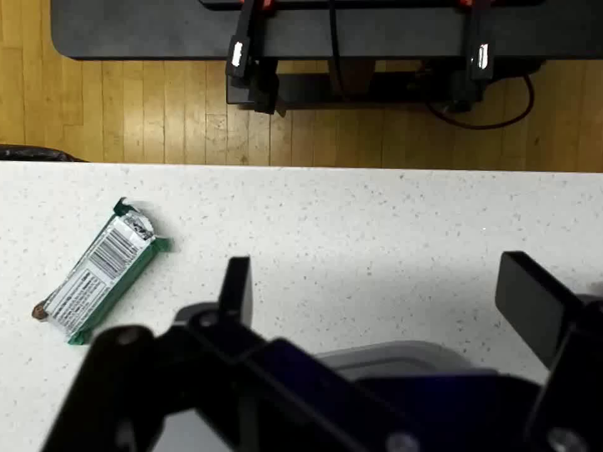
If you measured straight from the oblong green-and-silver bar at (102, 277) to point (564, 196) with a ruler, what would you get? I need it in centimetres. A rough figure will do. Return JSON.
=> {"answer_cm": 34}
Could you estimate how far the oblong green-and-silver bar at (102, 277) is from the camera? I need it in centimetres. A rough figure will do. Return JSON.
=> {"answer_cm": 34}
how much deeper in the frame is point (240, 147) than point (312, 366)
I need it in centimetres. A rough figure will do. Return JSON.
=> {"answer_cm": 113}
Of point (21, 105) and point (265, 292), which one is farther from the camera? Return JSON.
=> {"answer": "point (21, 105)"}
